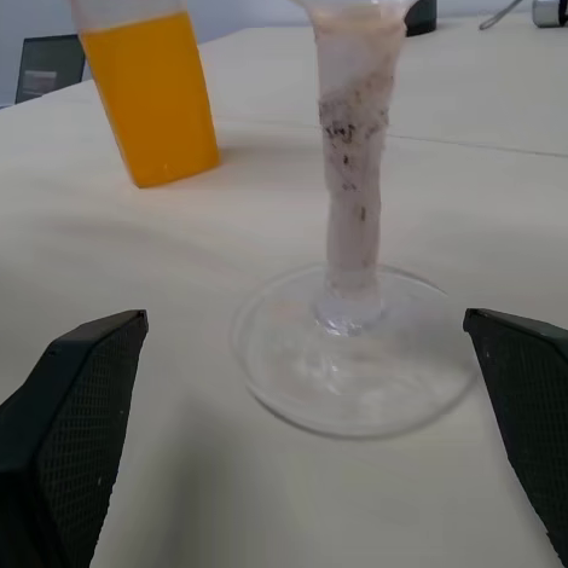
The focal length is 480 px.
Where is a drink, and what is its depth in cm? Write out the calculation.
Location: (145, 62)
Endpoints: (134, 24), (173, 179)
Apparent size = √((173 − 134)² + (179 − 24)²) = 160 px
True size ≈ 8.0 cm
Distance from the camera = focal length × true size ÷ apparent size = 480 × 8.0 ÷ 160 = 24.0 cm
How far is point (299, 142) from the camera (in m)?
0.287
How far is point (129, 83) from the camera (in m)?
0.242
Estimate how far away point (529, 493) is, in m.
0.081
